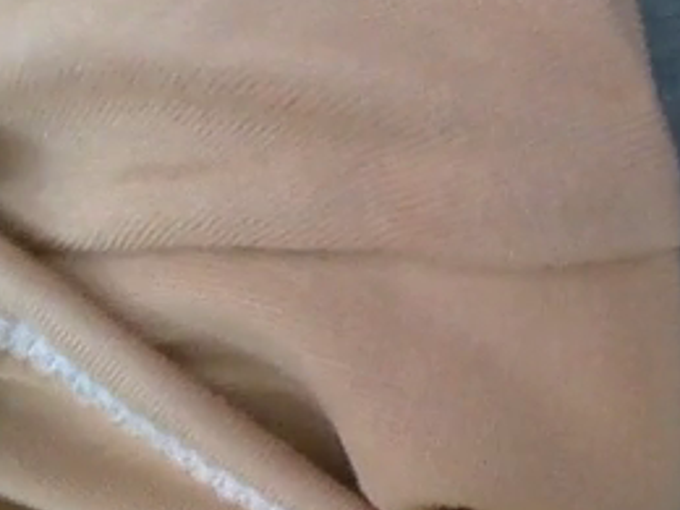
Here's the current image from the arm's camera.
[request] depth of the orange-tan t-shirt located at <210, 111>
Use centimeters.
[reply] 7.8
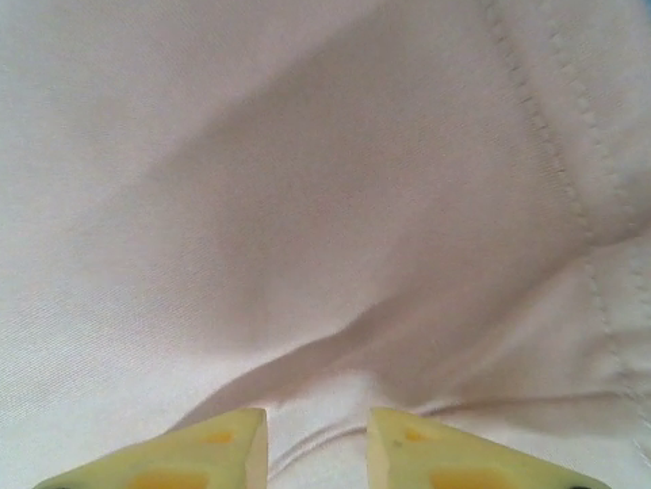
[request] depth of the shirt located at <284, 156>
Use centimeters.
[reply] 9.6
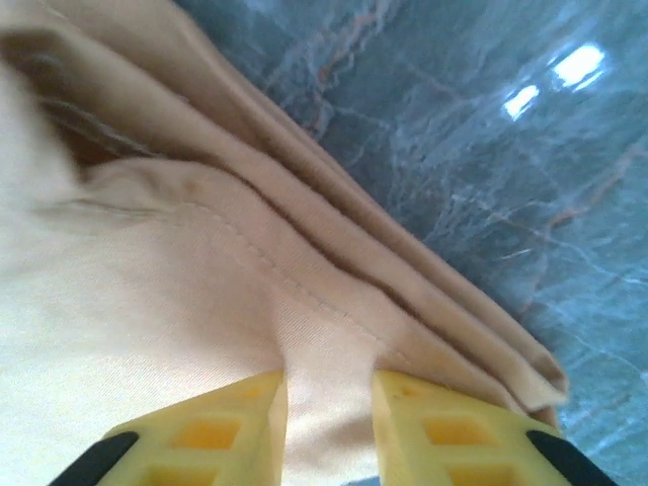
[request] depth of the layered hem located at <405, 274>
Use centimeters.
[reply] 7.3
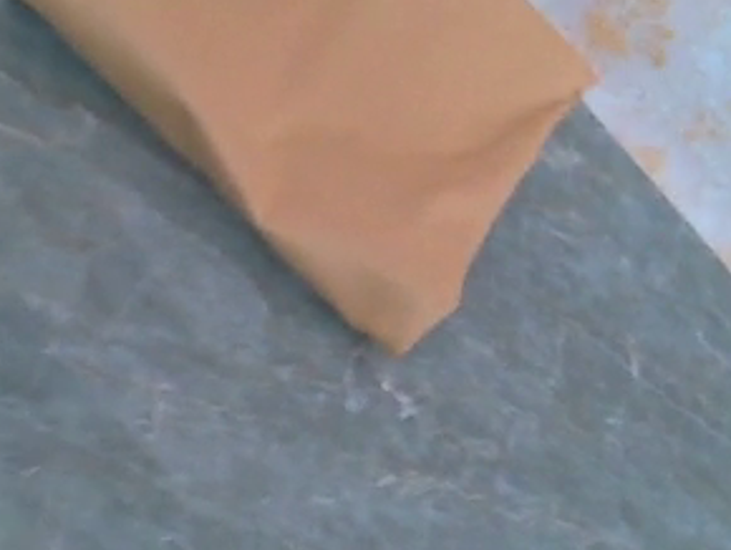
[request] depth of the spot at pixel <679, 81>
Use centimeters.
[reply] 53.1
